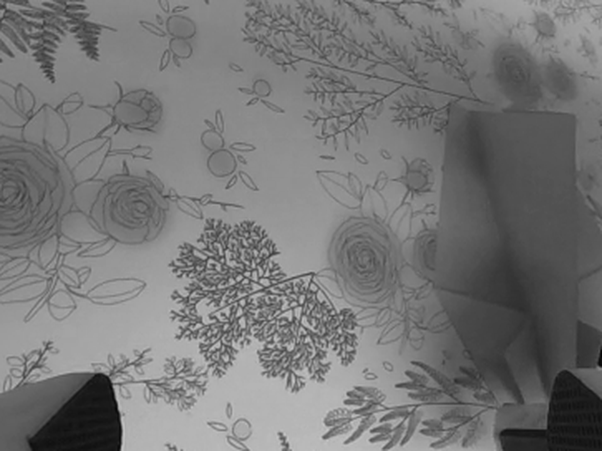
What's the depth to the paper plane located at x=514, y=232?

About 31.4 cm.

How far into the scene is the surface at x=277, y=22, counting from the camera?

About 29.6 cm.

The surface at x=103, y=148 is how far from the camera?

About 24.1 cm.

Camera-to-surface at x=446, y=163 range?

About 33.1 cm.

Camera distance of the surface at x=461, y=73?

About 35.5 cm.

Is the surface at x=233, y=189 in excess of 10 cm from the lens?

Yes.

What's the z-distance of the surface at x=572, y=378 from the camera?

About 8.6 cm.

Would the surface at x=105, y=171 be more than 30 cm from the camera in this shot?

No.

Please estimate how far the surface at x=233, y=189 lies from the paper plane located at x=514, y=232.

About 14.2 cm.

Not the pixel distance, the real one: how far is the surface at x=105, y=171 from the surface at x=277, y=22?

About 11.2 cm.

